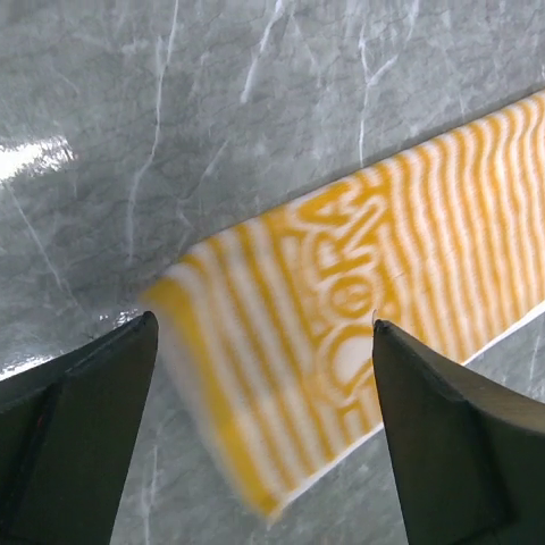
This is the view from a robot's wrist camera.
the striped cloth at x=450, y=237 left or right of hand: Right.
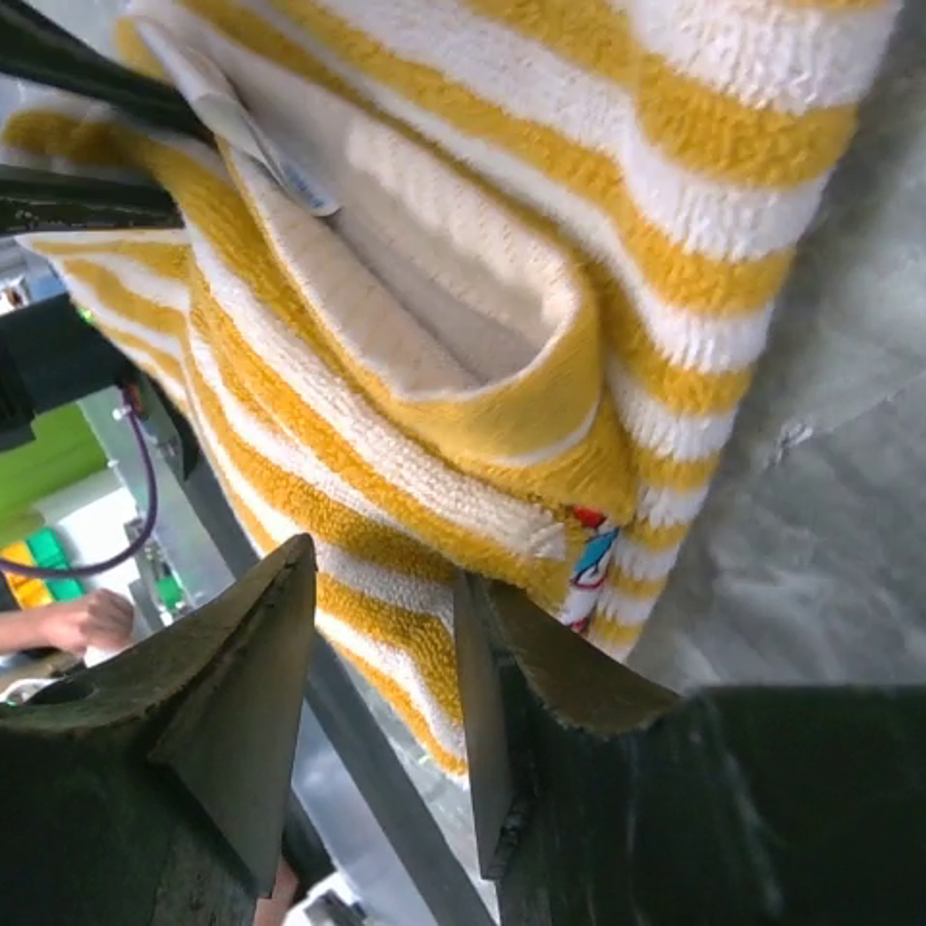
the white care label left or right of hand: Left.
